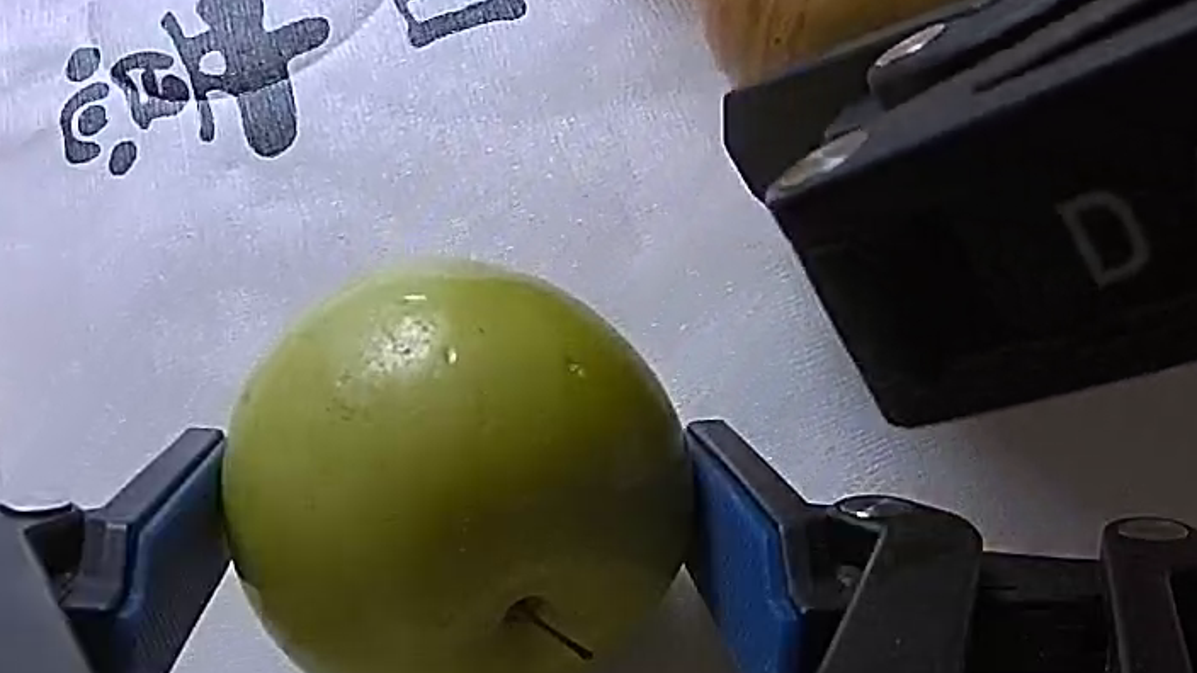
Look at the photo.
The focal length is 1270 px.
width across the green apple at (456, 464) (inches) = 1.9
